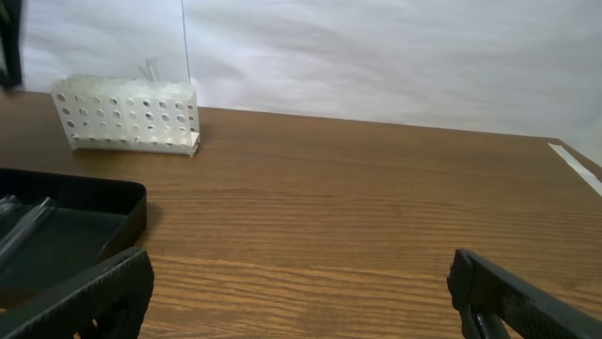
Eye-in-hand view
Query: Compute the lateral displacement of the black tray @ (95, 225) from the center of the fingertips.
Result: 0.223 m to the left
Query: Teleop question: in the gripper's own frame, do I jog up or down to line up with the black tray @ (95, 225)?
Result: Down
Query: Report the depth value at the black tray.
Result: About 0.328 m
